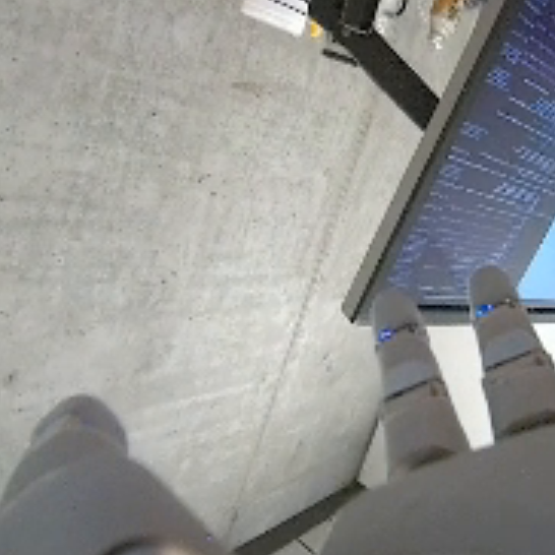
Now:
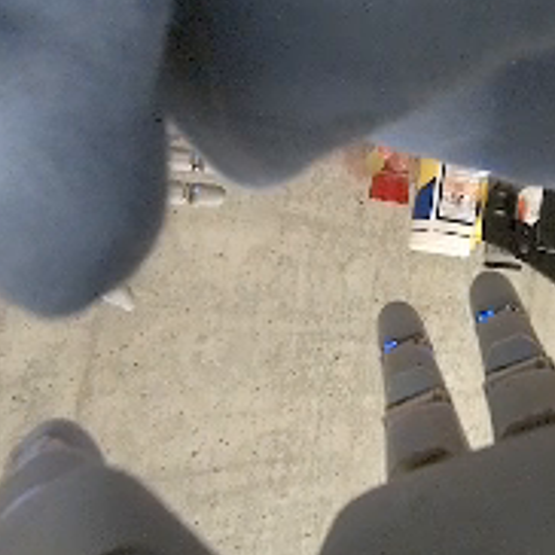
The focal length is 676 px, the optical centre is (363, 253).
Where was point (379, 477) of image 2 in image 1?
[186, 241]
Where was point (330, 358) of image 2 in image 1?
[145, 112]
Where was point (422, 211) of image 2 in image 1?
out of view
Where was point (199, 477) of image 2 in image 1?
out of view
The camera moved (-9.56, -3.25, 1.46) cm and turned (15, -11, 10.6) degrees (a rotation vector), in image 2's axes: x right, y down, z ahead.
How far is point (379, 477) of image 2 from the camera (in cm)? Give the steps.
In image 1: (186, 241)
Lens distortion: small, but non-square pixels can throw off triangulation
Depth by eye ≈ 139.3 cm
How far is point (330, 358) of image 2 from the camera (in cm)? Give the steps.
In image 1: (145, 112)
Lens distortion: small, but non-square pixels can throw off triangulation
Depth by eye ≈ 126.3 cm
